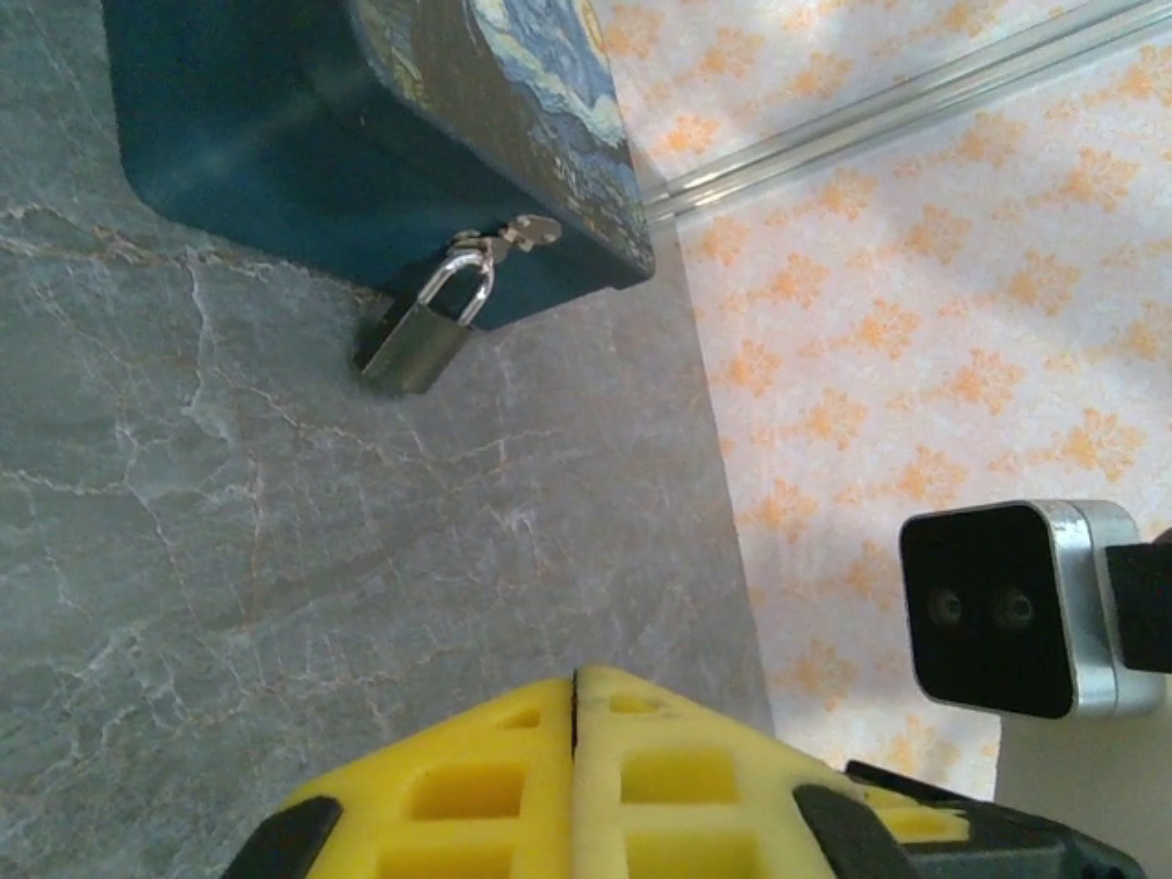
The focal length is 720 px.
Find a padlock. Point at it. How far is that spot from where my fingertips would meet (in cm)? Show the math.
Where the fingertips would meet: pixel (586, 707), depth ≈ 9.4 cm
Padlock: pixel (416, 339), depth ≈ 22.3 cm
Forward = object depth - fingertip depth = 22.3 - 9.4 = 12.9 cm
Right of the fingertips ≈ -5.1 cm
Down from the fingertips ≈ -6.6 cm
Straight-line distance = sqrt(forward^2 + right^2 + down^2) = sqrt(12.9^2 + (-5.1)^2 + (-6.6)^2) = 15.4 cm
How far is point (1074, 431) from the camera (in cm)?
56.2
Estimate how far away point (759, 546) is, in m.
0.66
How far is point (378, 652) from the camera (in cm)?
20.4
